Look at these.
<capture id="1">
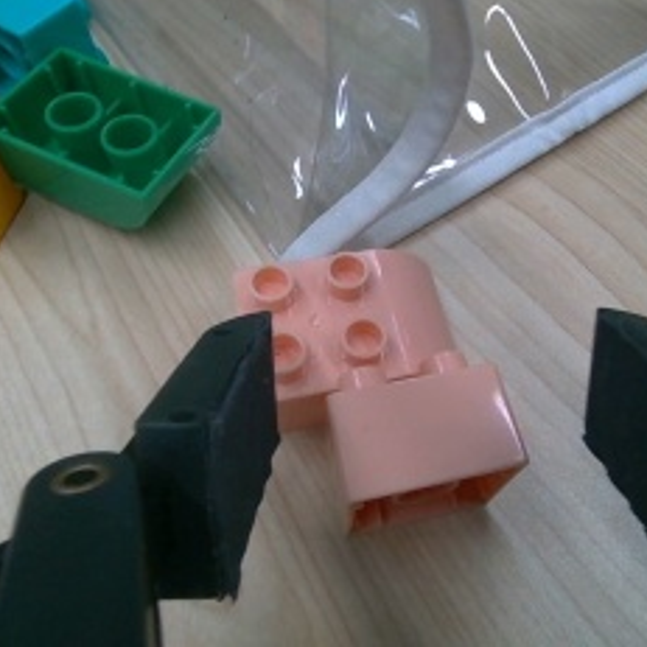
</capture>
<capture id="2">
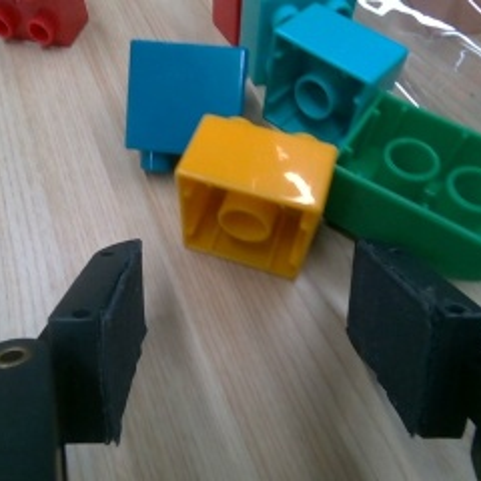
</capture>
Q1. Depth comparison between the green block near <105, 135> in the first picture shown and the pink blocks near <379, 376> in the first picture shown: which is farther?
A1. Looks like the green block.

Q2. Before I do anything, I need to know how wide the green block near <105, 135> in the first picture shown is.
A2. 4.8 centimetres or so.

